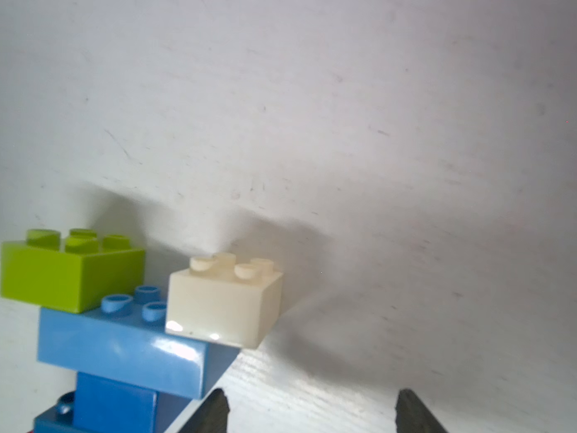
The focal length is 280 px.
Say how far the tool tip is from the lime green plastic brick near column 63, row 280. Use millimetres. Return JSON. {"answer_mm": 95}
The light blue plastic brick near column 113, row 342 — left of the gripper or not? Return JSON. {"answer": true}
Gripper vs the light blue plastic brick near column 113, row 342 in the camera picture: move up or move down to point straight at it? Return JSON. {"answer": "up"}
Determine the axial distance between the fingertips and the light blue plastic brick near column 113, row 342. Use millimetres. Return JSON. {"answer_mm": 10}
